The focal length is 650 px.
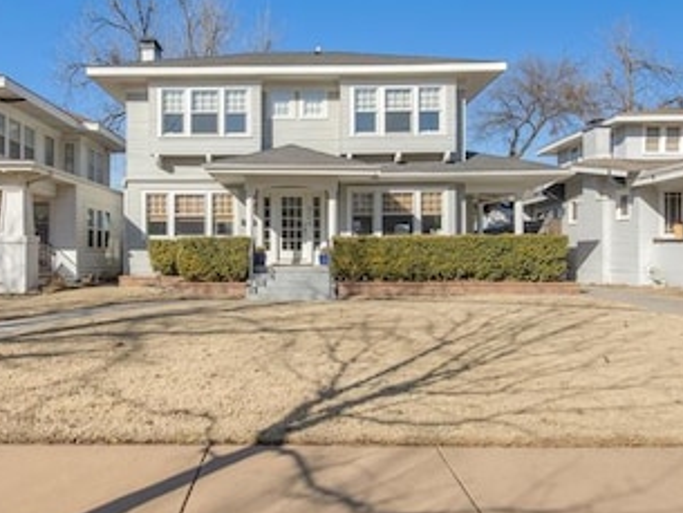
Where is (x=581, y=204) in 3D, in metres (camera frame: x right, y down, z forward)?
(8.55, -1.88, 24.85)

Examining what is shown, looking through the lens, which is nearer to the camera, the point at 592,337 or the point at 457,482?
the point at 457,482

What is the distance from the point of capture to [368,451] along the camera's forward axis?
4.96 metres

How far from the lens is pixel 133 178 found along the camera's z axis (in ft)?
65.1

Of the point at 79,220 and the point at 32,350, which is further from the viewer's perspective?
the point at 79,220

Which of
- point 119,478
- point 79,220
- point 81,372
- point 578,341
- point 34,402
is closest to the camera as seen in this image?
point 119,478

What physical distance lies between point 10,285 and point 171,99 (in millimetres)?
7481

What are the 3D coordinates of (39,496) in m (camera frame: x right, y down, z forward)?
(-1.88, 1.48, 3.83)

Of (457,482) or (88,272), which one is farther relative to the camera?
(88,272)

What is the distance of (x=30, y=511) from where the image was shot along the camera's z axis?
3593 millimetres

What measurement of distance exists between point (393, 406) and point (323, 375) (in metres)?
1.31

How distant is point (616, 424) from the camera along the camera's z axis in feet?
19.0

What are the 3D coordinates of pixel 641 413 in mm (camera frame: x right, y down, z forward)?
(2640, 1403, 6161)

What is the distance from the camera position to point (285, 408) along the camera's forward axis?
19.3ft

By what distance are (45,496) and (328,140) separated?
58.7 feet

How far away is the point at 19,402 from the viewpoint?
18.9 ft

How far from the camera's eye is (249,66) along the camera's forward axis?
66.1 feet

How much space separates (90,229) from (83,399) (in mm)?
18234

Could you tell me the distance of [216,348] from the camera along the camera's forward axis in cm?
845

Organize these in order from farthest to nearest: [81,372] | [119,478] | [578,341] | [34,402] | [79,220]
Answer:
[79,220] > [578,341] > [81,372] > [34,402] > [119,478]

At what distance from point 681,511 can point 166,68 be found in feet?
62.0

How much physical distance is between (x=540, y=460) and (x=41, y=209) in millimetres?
20428

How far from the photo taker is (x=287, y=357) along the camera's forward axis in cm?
805
